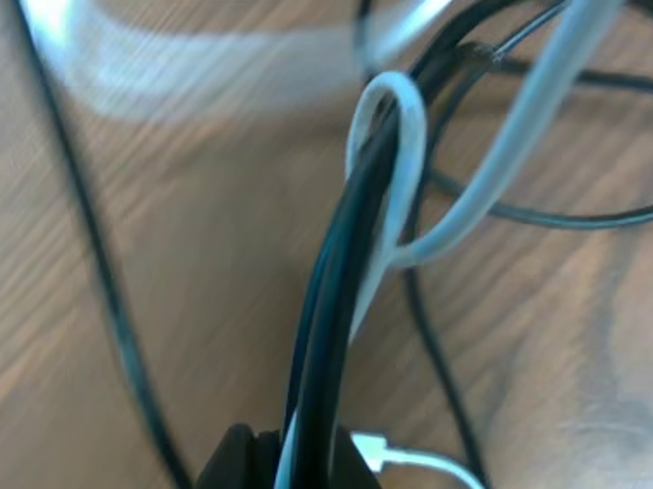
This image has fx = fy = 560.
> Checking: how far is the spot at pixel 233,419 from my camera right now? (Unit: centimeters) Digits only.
24.7
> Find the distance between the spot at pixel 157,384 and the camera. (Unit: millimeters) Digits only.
266
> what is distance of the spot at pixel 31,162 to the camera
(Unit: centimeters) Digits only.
34.2
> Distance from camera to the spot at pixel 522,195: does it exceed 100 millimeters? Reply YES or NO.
YES.
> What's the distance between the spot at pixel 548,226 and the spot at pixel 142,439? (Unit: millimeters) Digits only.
205
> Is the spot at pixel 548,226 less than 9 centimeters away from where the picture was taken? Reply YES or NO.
NO.
